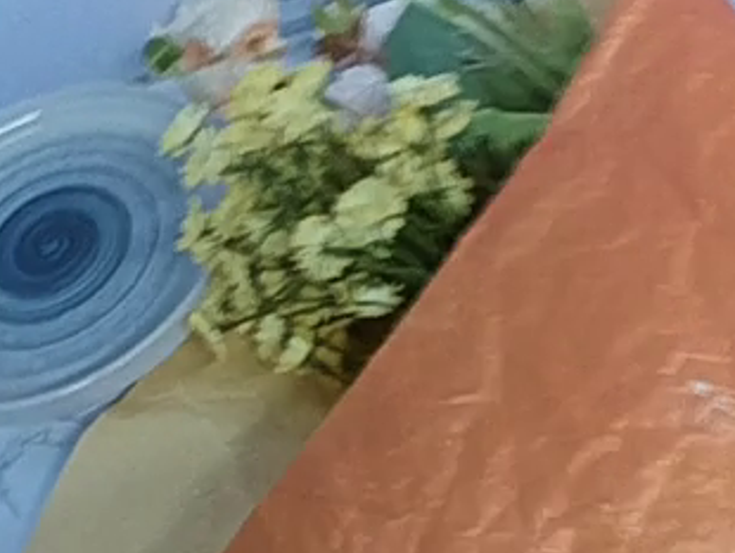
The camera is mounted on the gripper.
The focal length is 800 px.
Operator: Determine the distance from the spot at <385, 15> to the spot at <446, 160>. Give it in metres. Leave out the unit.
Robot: 0.116
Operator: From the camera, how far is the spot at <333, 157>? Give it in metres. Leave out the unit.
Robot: 0.283
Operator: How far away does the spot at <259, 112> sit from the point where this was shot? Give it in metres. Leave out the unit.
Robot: 0.280
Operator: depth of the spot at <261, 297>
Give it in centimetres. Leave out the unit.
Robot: 29.0
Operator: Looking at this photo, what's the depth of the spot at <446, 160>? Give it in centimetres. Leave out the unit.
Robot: 29.4
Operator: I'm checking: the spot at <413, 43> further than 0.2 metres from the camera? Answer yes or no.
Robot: Yes.
